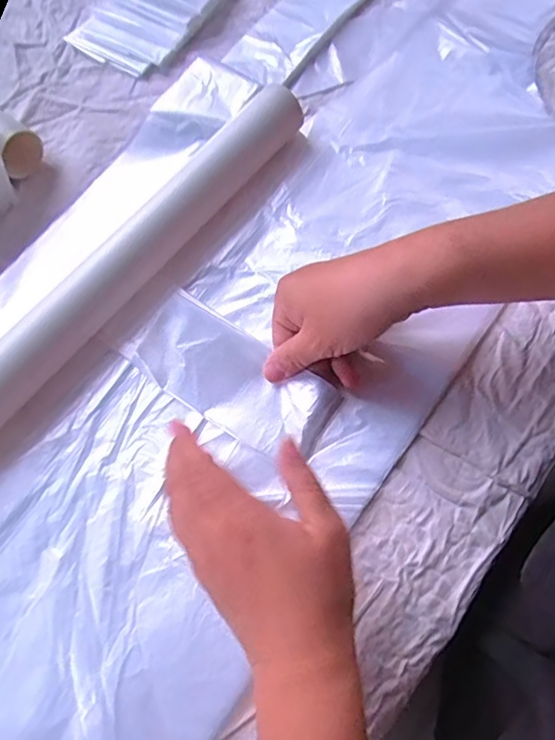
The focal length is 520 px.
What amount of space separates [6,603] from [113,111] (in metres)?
0.380

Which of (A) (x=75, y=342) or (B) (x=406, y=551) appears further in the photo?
(A) (x=75, y=342)

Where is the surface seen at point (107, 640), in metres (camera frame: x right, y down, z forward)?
(-0.099, 0.158, 0.305)

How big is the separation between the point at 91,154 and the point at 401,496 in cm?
35.9

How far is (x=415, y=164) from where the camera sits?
39.6 centimetres

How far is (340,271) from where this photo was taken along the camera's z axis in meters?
0.294

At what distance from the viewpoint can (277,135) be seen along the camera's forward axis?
394 millimetres

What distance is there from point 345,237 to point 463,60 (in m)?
0.192

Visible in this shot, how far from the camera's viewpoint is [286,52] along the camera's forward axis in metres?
0.442

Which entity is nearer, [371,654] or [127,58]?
[371,654]

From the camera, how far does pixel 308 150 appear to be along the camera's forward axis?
409 millimetres

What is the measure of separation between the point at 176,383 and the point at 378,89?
0.944 feet

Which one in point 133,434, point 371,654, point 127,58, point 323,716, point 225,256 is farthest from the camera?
point 127,58

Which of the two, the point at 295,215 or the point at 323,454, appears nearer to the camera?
the point at 323,454

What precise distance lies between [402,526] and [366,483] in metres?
0.034

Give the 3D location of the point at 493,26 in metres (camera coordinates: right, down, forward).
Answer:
(0.181, -0.289, 0.430)

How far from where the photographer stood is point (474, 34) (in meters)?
0.427

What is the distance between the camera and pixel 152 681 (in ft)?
0.963

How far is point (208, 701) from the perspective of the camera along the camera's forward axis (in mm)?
289

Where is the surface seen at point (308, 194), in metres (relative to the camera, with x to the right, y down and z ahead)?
(0.024, -0.134, 0.396)

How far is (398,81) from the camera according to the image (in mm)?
416

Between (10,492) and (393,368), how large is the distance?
0.263 metres

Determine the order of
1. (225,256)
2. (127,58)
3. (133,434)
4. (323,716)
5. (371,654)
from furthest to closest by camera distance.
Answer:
(127,58) → (225,256) → (133,434) → (371,654) → (323,716)
